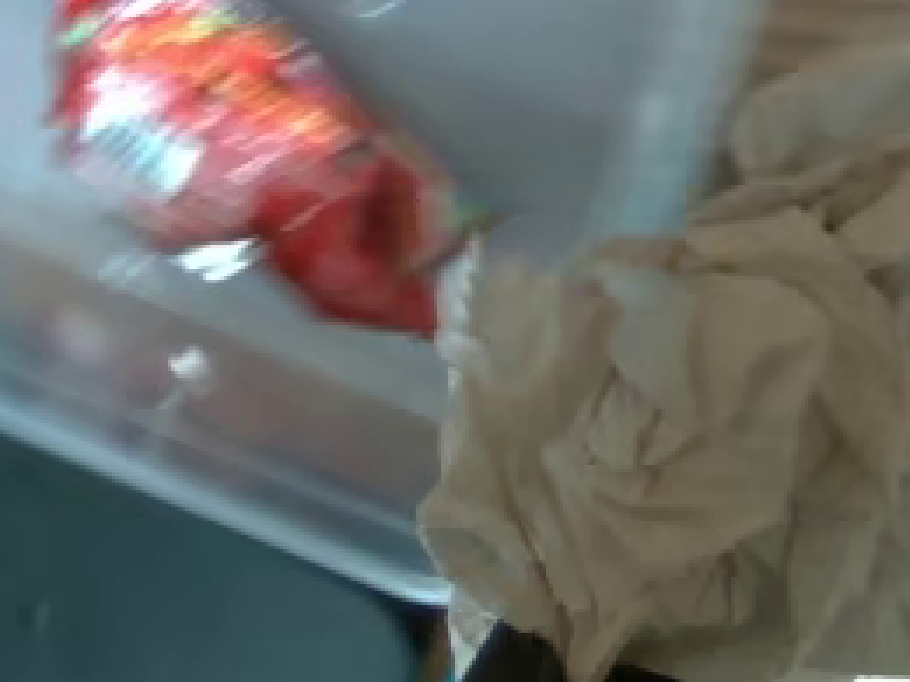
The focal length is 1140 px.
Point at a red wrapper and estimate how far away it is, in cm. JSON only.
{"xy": [218, 134], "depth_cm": 29.8}
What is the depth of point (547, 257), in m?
0.304
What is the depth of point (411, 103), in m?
0.305
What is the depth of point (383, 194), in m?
0.293
